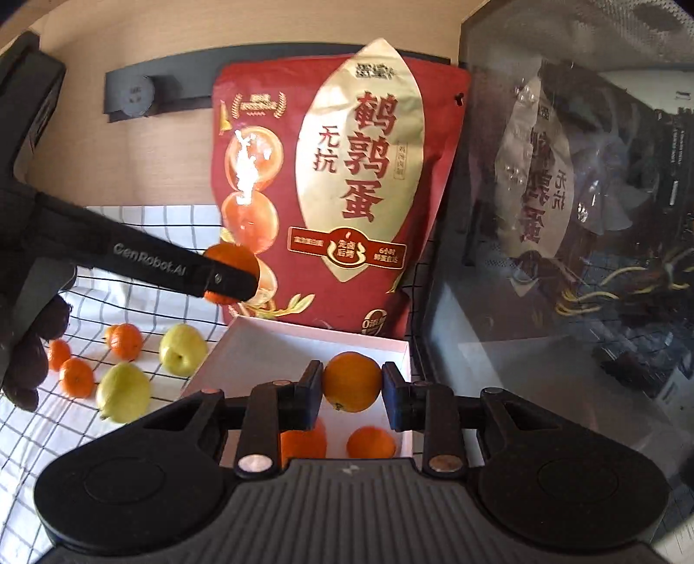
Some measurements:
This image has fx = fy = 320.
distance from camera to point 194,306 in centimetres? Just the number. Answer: 43.1
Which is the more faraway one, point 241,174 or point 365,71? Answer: point 241,174
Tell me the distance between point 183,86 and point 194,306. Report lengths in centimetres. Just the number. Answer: 31.4
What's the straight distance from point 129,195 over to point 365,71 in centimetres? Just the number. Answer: 39.8
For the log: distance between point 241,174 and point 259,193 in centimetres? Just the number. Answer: 3.3
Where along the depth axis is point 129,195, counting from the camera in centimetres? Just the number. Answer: 40.9
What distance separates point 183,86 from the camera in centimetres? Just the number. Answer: 32.4
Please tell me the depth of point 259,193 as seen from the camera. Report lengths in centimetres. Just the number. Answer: 31.6
